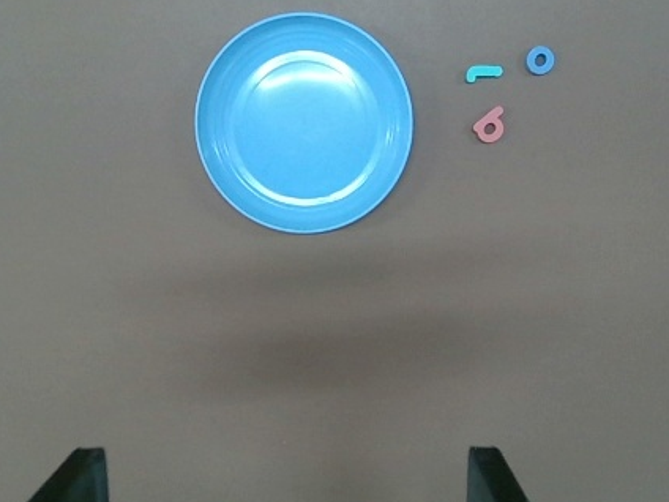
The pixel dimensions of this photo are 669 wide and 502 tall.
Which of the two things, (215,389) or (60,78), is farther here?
(215,389)

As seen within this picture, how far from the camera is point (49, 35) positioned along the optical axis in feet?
1.83

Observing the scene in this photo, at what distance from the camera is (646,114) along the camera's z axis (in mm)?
567

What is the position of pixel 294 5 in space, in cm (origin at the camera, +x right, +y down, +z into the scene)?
(-3.7, -22.4, 54.9)

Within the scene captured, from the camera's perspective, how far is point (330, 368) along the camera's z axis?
628mm

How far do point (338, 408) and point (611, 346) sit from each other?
283 mm

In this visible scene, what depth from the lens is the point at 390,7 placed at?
0.55 m

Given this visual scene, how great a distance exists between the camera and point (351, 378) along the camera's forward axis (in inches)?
24.80

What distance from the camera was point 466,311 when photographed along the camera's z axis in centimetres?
61.3

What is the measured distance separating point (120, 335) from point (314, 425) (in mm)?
220

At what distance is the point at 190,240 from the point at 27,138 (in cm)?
18.3

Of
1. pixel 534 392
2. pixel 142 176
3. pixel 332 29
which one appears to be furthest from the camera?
pixel 534 392

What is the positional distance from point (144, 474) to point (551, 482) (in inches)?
17.06

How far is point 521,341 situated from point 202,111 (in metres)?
0.38

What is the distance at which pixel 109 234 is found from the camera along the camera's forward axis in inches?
23.60

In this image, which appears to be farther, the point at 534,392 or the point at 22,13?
the point at 534,392

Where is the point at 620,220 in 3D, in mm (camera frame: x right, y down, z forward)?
(276, -30, 590)

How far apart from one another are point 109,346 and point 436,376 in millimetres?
335

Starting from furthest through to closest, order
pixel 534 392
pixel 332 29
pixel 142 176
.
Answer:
1. pixel 534 392
2. pixel 142 176
3. pixel 332 29

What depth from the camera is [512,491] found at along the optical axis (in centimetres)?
12.8

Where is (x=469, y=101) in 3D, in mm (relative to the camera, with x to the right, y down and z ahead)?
(126, -139, 567)

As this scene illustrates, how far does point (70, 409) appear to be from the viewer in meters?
0.64

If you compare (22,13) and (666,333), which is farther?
(666,333)
